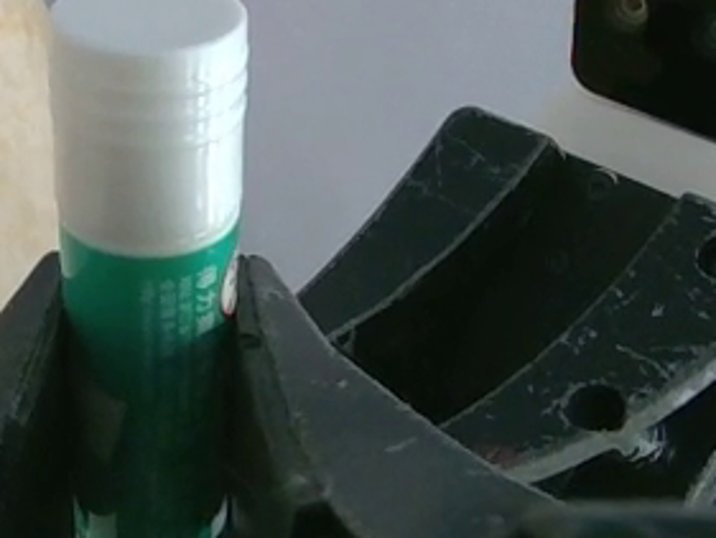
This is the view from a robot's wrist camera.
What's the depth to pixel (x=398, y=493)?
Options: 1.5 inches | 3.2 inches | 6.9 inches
3.2 inches
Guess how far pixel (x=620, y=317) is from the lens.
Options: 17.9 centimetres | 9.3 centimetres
17.9 centimetres
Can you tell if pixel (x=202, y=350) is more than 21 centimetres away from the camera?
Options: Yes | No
No
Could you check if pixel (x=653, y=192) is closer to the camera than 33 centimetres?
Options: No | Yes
Yes
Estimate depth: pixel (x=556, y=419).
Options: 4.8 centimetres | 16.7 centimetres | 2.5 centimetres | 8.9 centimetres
16.7 centimetres
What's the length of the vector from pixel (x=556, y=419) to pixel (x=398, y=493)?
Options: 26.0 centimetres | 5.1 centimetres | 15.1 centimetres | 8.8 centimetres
8.8 centimetres
